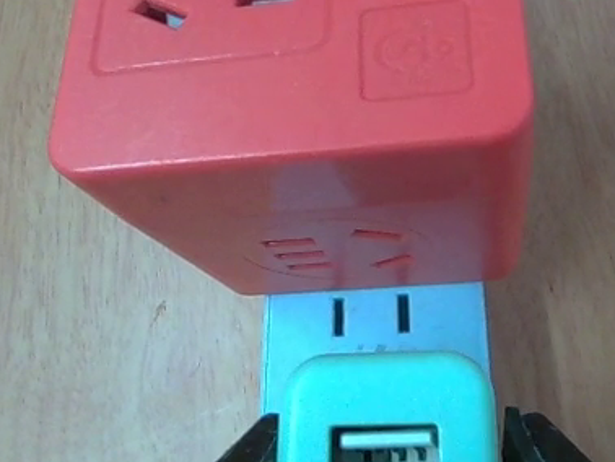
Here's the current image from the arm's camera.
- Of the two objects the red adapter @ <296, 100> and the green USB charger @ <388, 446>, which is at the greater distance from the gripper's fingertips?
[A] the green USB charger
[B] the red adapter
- B
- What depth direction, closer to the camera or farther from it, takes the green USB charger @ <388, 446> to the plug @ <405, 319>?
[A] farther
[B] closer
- A
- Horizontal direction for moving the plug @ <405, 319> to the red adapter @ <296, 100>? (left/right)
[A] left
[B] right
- A
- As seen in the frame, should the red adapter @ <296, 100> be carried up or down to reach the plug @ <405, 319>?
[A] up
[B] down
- B
